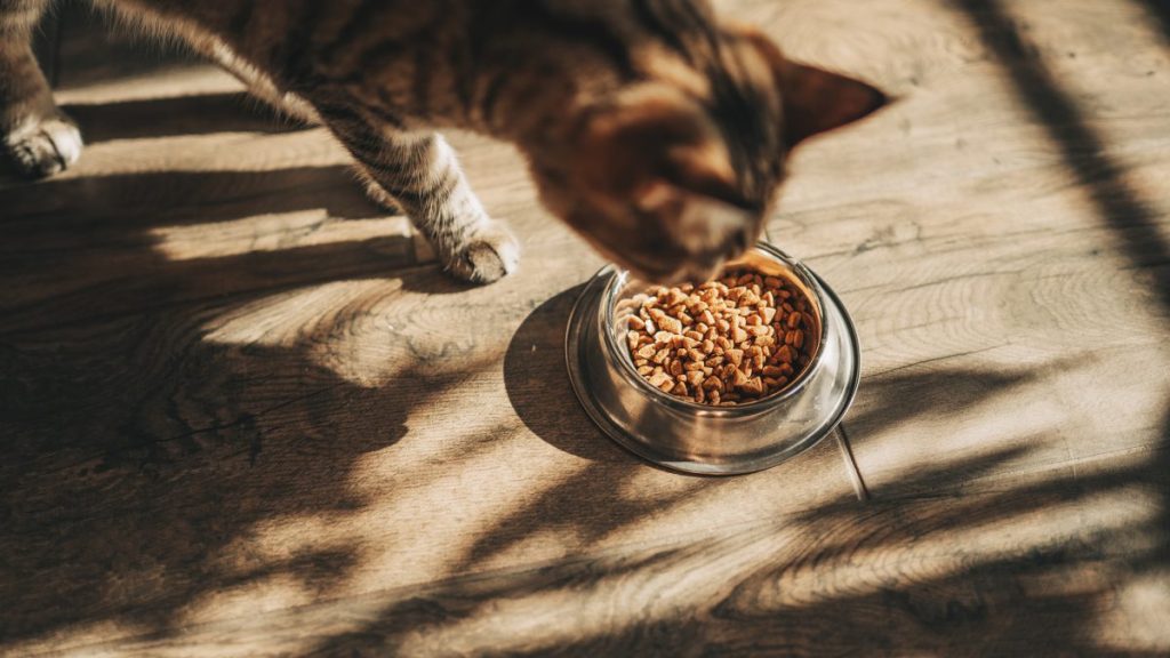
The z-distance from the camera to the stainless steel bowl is 0.596m.
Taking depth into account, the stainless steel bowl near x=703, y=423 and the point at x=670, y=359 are 0.048m apart.
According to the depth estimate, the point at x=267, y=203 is 0.711m from the camera.
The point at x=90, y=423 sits 0.634m from the camera.
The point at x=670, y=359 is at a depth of 0.625m.
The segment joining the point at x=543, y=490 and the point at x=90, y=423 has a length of 0.275m.
